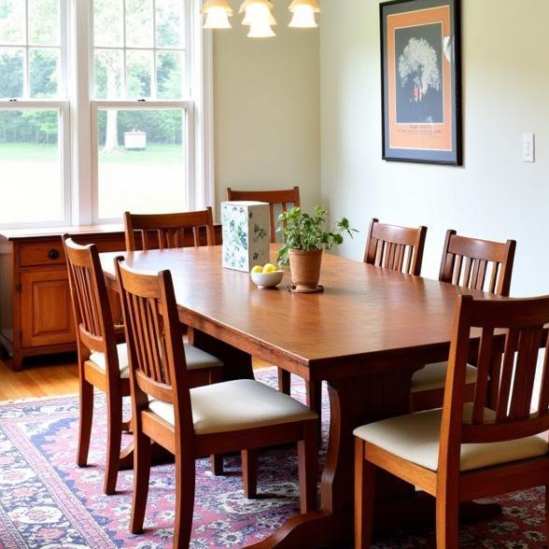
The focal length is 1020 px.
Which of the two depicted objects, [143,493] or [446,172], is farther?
[446,172]

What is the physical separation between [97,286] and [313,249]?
29.6 inches

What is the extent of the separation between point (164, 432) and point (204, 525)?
0.49m

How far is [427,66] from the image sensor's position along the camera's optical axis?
210 inches

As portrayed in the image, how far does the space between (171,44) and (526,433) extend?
13.9 feet

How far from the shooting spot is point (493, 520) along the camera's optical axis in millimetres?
3389

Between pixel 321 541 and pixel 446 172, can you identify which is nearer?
pixel 321 541

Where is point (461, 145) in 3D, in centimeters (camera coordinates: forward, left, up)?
(514, -95, 66)

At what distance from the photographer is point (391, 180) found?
19.0 feet

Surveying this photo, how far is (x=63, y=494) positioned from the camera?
374cm

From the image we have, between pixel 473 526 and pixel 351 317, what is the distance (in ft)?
2.76

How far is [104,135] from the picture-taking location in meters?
6.14

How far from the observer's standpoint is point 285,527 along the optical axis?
3104 mm

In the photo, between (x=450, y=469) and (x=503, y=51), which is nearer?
(x=450, y=469)

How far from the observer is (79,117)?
6.01 metres

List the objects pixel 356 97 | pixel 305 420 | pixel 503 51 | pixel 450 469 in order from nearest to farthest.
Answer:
pixel 450 469 < pixel 305 420 < pixel 503 51 < pixel 356 97

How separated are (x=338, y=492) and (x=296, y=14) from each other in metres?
1.75

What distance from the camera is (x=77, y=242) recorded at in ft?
18.5

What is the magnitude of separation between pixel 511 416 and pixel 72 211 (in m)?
3.99

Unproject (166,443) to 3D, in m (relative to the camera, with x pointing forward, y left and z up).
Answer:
(3.09, 0.32, -0.51)

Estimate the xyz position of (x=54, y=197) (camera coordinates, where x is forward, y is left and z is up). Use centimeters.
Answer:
(607, 129, 45)

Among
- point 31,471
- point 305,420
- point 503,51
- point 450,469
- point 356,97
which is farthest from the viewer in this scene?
point 356,97

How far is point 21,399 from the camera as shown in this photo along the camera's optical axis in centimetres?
507
